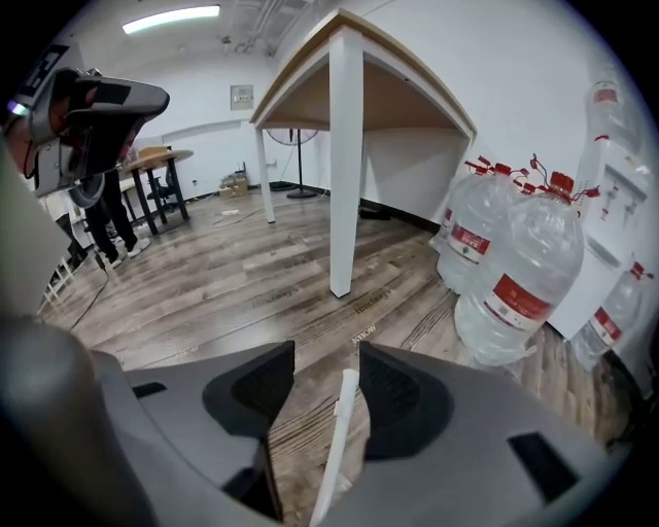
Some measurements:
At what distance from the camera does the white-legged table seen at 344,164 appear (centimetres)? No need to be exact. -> 30 centimetres
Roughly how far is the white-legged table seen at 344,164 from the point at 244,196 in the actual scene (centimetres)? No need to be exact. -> 265 centimetres
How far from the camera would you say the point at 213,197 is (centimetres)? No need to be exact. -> 262 centimetres
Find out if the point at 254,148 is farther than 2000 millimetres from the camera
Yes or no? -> yes
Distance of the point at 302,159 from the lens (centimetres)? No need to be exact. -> 220 centimetres
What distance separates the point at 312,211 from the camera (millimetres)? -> 1408 millimetres
